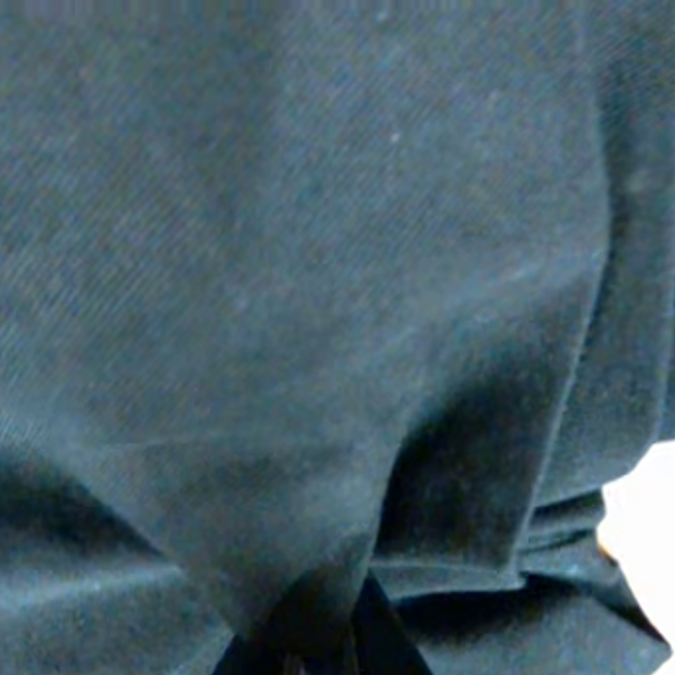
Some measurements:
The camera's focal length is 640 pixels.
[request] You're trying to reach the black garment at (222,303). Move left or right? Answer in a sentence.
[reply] Relative to my fingers, the black garment at (222,303) is on my left.
